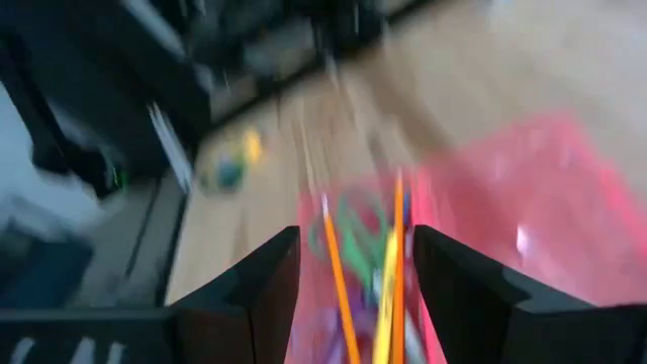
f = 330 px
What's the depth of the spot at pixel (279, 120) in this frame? 55.6 cm
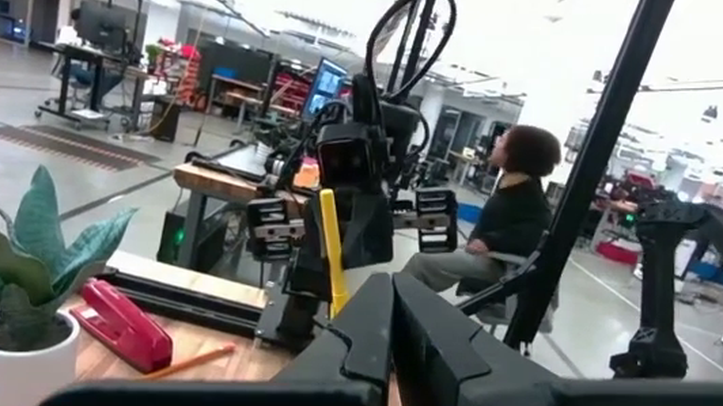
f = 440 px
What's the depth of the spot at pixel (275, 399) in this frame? 3.3 cm
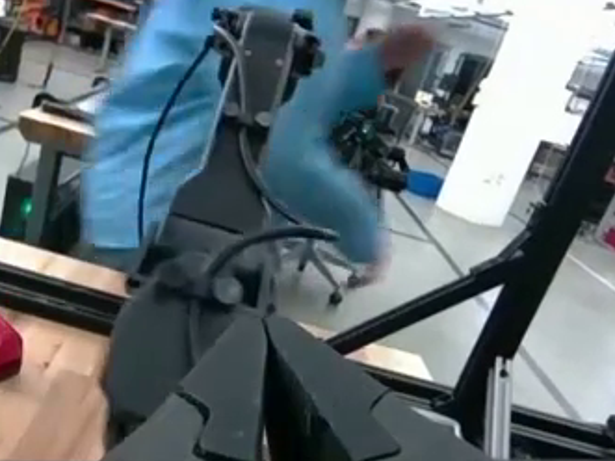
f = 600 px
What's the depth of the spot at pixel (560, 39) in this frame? 476.7 cm
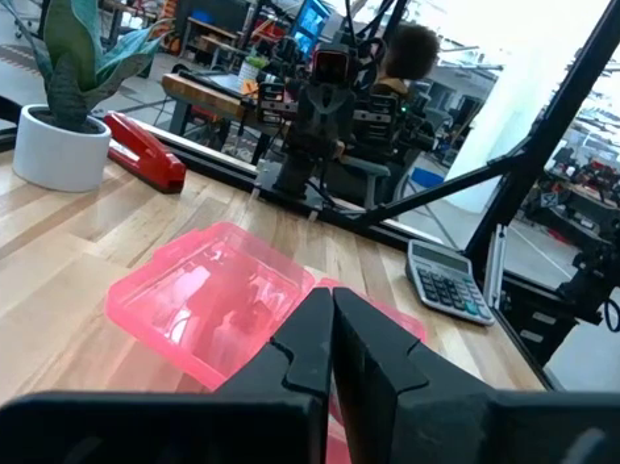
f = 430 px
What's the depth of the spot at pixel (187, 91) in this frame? 168.0 cm
